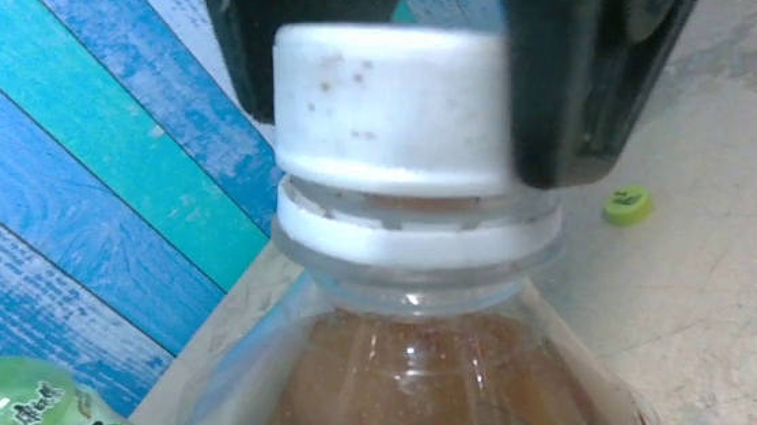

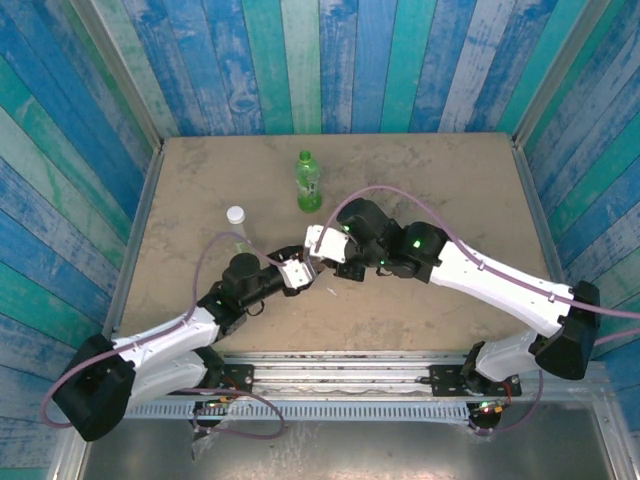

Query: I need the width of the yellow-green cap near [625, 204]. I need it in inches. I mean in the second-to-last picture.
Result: approximately 1.2 in
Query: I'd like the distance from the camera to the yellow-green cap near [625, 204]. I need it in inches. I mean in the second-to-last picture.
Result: approximately 14.1 in
